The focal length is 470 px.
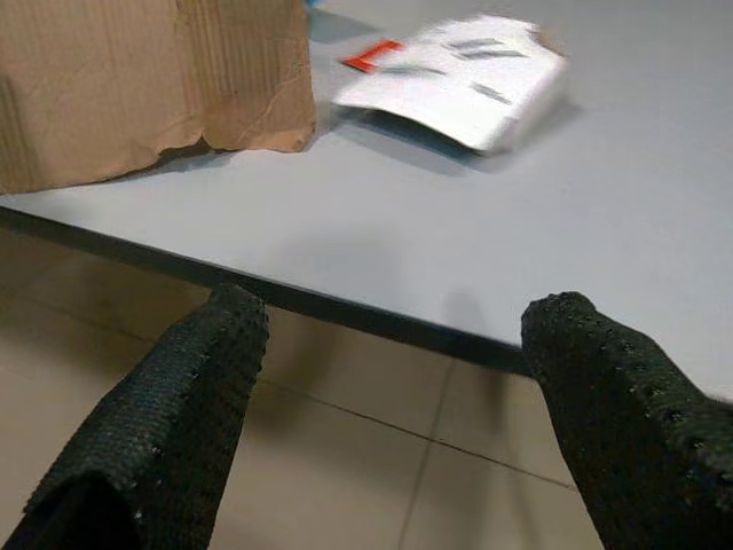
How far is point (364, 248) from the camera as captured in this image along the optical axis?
187 mm

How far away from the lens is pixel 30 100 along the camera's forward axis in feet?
0.701

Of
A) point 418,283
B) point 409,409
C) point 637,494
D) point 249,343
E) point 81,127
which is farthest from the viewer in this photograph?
point 409,409

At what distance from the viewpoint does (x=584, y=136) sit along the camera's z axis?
0.250m

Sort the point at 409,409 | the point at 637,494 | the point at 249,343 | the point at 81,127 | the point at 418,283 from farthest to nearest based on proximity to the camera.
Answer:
the point at 409,409 → the point at 81,127 → the point at 418,283 → the point at 249,343 → the point at 637,494

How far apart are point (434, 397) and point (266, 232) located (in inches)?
30.41

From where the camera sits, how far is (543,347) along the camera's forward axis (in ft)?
0.302

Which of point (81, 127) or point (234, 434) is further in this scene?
point (81, 127)

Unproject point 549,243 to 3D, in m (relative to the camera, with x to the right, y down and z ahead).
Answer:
(0.075, -0.011, 0.187)

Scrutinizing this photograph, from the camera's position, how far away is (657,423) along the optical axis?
0.197ft

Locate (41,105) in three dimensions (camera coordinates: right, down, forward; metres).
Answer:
(-0.151, -0.077, 0.215)

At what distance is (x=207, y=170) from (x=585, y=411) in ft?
0.676

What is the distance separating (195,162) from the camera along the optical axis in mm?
236

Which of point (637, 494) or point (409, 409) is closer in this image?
point (637, 494)

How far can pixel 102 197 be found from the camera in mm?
215

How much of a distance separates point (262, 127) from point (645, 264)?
19.2 centimetres

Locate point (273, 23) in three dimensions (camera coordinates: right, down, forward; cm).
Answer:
(-4.5, -12.0, 22.4)

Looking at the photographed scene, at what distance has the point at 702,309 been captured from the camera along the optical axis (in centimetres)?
15.9

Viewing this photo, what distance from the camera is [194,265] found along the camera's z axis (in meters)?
0.184

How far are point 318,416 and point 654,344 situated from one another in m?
0.857

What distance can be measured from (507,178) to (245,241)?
126 mm

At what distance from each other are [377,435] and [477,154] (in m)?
0.713

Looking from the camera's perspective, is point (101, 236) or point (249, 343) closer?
point (249, 343)
